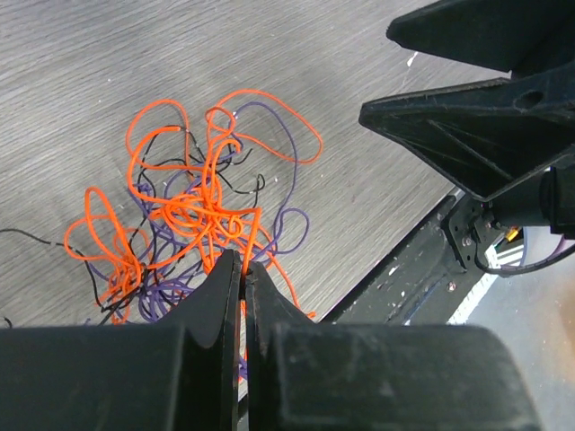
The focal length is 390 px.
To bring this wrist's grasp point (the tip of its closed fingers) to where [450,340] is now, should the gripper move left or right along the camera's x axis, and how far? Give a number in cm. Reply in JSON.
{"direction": "right", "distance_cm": 3.2}

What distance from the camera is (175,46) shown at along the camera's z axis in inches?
10.97

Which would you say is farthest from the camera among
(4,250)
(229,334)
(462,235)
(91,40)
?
(462,235)

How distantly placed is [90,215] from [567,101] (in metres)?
0.25

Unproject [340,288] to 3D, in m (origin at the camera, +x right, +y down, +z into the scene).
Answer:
(0.048, 0.067, 0.362)

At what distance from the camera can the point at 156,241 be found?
0.27 meters

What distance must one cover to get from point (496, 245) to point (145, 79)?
0.45 metres

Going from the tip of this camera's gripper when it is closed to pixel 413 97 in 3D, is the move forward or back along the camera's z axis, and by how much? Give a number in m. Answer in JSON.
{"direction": "forward", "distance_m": 0.048}

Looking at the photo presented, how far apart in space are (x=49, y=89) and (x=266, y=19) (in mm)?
183

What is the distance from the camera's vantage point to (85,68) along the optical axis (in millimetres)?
242

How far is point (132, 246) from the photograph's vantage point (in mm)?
256

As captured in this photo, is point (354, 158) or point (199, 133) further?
point (354, 158)

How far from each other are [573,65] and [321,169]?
0.21 metres

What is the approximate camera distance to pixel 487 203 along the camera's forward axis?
0.47 m

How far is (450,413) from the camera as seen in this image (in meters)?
0.03

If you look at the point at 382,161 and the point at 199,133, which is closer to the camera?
the point at 199,133

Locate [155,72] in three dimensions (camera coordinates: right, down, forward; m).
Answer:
(-0.094, -0.103, 0.269)

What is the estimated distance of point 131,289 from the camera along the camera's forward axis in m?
0.25

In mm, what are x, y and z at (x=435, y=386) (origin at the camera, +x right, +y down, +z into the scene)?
(12, 14, 32)

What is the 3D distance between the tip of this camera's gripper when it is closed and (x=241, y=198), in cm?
16.3

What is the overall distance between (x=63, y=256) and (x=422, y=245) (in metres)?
0.35

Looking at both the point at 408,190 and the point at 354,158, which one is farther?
the point at 408,190

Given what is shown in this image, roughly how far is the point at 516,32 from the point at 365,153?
0.578ft

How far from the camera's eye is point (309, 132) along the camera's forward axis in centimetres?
34.7

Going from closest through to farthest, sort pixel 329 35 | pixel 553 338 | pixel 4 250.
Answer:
1. pixel 4 250
2. pixel 329 35
3. pixel 553 338

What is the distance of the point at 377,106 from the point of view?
0.676 ft

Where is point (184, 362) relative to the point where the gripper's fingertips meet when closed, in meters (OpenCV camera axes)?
(0.007, -0.004, -0.111)
